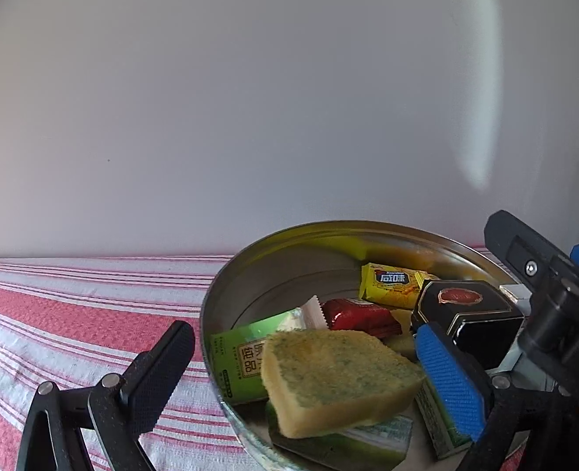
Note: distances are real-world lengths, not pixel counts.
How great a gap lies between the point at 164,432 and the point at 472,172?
521 millimetres

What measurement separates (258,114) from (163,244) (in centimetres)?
23.6

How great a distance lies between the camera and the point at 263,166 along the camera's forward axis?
344 mm

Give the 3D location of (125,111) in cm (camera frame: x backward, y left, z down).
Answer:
(-28.9, 22.2, -16.6)

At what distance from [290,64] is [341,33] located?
78 mm

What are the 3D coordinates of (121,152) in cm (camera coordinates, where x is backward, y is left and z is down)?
(-31.5, 23.5, -11.6)

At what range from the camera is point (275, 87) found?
297 mm

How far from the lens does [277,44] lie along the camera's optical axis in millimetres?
271

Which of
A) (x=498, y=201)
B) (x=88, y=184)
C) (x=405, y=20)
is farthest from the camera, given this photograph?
(x=498, y=201)

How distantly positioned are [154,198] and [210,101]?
0.154 metres

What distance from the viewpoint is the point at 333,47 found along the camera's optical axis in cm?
27.6

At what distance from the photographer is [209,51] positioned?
0.267 metres

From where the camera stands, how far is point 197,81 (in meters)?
0.284

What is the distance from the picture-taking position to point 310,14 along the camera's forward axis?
25.2 centimetres

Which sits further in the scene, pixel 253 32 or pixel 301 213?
pixel 301 213

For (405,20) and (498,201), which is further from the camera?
(498,201)

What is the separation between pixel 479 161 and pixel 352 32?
11.32 inches

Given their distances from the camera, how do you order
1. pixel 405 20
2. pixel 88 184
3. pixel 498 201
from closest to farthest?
1. pixel 405 20
2. pixel 88 184
3. pixel 498 201

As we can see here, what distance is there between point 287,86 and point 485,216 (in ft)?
1.344

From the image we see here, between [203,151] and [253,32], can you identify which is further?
[203,151]

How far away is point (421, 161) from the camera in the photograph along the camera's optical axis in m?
0.354

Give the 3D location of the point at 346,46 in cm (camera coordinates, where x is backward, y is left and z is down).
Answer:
(-27.5, -6.8, -23.7)

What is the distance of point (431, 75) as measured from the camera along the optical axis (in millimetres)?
295
